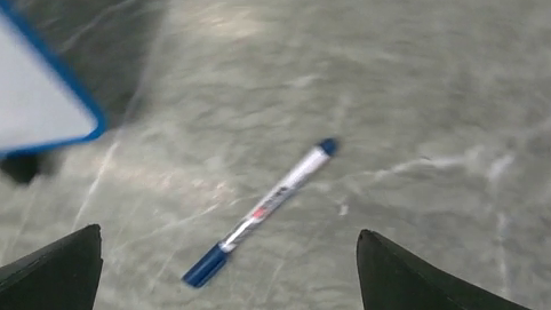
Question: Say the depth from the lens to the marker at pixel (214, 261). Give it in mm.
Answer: 305

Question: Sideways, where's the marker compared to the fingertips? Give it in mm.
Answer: left: 15

